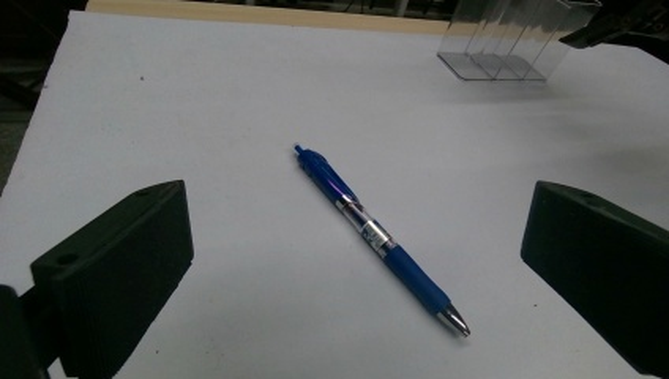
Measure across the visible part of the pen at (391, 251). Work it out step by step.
Actual size ≈ 14.9 cm
Endpoints: (296, 145), (466, 336)
Size in the image = √((466 − 296)² + (336 − 145)²) = 256 px
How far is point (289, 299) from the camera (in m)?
0.167
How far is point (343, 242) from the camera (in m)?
0.195
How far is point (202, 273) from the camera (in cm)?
16.6
